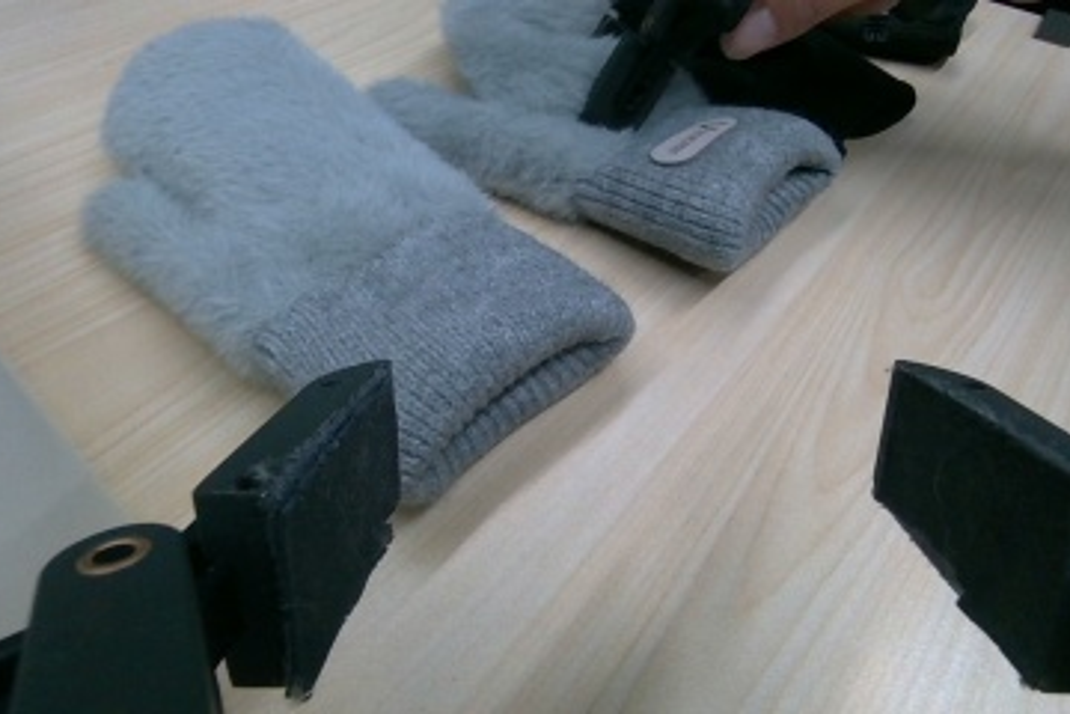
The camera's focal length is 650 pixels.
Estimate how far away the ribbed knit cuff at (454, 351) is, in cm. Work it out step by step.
Physical span: about 6.0 cm
Opposite edges: (381, 257), (514, 428)
Span in the image = sqrt((514 - 381)^2 + (428 - 257)^2) = 217 px
Distance from the camera = focal length * physical span / span in the image = 650 * 6.0 / 217 = 18.0 cm
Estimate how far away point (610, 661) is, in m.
0.142
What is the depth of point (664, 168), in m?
0.212
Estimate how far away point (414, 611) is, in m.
0.147
